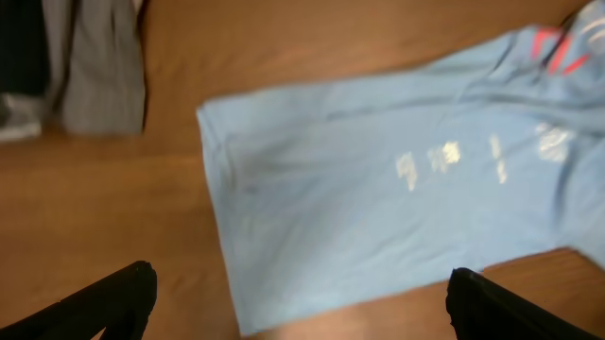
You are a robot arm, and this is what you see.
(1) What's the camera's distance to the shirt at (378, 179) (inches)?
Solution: 16.0in.
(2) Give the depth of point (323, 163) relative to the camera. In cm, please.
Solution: 40.3cm.
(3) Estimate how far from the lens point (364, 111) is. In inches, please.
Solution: 15.7in.
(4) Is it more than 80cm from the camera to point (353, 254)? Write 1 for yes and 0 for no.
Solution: 0
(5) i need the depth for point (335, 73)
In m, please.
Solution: 0.394m.
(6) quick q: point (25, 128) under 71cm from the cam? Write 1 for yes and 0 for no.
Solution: 1
